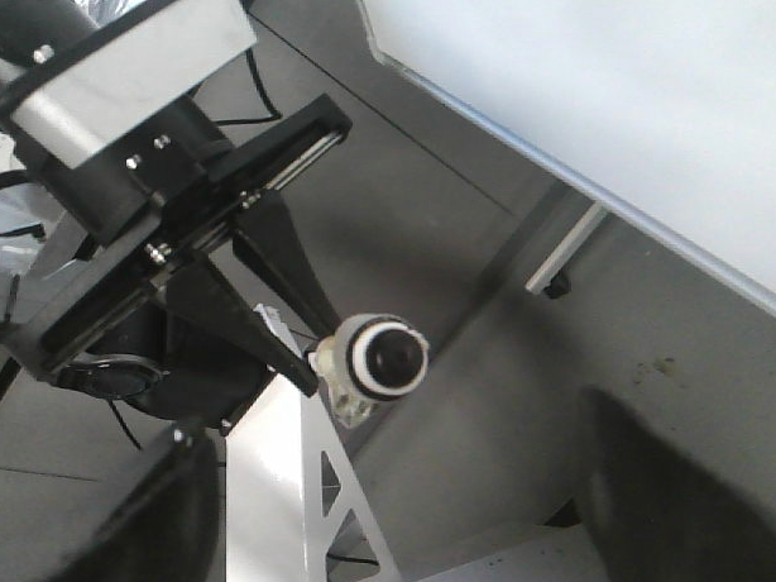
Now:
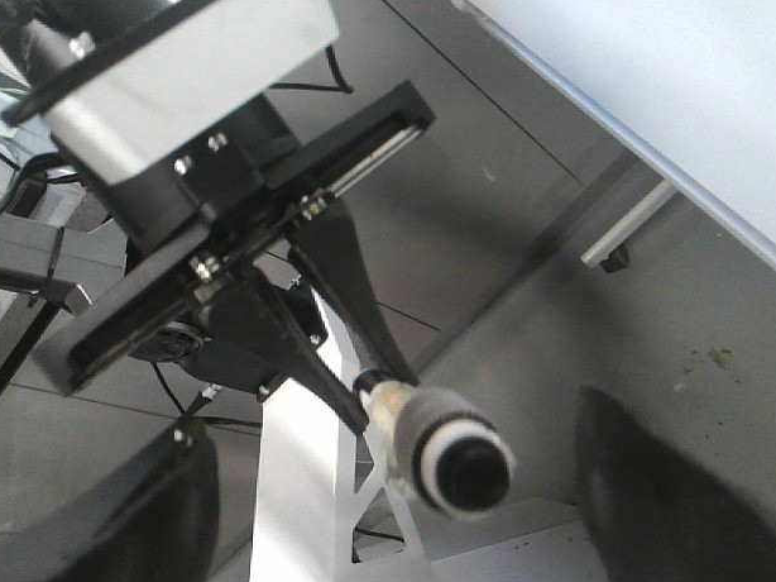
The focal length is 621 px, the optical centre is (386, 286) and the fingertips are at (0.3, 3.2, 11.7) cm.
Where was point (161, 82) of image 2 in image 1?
[112, 77]
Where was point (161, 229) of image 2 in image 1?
[117, 220]
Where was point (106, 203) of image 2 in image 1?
[66, 203]
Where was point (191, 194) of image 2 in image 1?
[142, 185]
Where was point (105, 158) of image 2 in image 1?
[67, 142]
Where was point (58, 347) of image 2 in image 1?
[29, 335]
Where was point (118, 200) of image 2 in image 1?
[76, 197]
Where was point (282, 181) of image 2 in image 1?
[221, 176]
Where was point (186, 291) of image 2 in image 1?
[143, 281]
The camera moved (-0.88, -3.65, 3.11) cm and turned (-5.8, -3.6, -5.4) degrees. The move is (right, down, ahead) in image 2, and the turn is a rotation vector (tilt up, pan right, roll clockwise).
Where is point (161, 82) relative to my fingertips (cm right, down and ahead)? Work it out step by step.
Match in image 1: (112, 77)
Lens distortion: small
With the camera's turn undone = (112, 77) rotated by (5.8, 3.6, 5.4) degrees = (171, -13)
Shift in y = -13 - 82 = -95 px
Pixels from centre = -13 - 286 = -299 px
Depth = (focal length * move down - pixels from centre * move ahead) / shift = (621 * (-3.65) - (-299) * 3.11) / (-95) = (-2266.65 - (-929.89)) / (-95) = -1336.76 / (-95) = 14.1 cm
Right of the camera = (x - centre x) * depth / focal length = (161 - 386) * 14.1 / 621 = -5.1 cm
Down from the camera = (y - centre y) * depth / focal length = (82 - 286) * 14.1 / 621 = -4.6 cm
Offset = (right, down, depth) - fingertips = (-5.1, -4.6, 14.1) - (0.3, 3.2, 11.7) = (-5.4, -7.8, 2.4) cm
Is that point where the fingertips would close? no
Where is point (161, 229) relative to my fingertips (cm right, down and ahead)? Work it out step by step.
Match in image 1: (117, 220)
Lens distortion: small
With the camera's turn undone = (117, 220) rotated by (5.8, 3.6, 5.4) degrees = (168, 135)
Shift in y = 135 - 229 = -94 px
Pixels from centre = 135 - 286 = -151 px
Depth = (focal length * move down - pixels from centre * move ahead) / shift = (621 * (-3.65) - (-151) * 3.11) / (-94) = (-2266.65 - (-469.61)) / (-94) = -1797.04 / (-94) = 19.1 cm
Right of the camera = (x - centre x) * depth / focal length = (161 - 386) * 19.1 / 621 = -6.9 cm
Down from the camera = (y - centre y) * depth / focal length = (229 - 286) * 19.1 / 621 = -1.8 cm
Offset = (right, down, depth) - fingertips = (-6.9, -1.8, 19.1) - (0.3, 3.2, 11.7) = (-7.2, -5.0, 7.4) cm
Is that point where the fingertips would close? no
